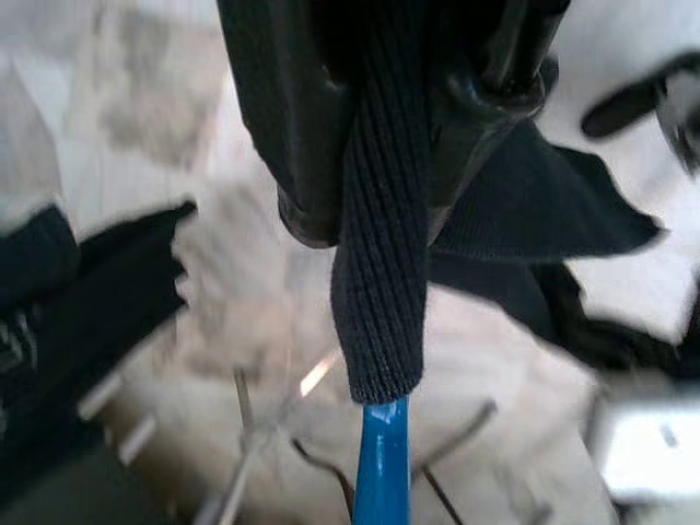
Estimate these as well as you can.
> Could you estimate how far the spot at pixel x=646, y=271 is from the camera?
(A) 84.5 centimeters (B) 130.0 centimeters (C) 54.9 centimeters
(A) 84.5 centimeters
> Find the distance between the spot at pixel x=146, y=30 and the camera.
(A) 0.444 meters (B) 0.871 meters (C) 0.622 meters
(B) 0.871 meters
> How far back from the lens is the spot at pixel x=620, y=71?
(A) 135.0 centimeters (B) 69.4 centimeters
(B) 69.4 centimeters
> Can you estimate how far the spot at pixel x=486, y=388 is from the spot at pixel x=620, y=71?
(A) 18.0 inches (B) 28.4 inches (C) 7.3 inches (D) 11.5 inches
(B) 28.4 inches
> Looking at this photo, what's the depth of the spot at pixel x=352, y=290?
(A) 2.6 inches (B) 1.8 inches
(A) 2.6 inches
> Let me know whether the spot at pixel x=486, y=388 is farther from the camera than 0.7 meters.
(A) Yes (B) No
(A) Yes
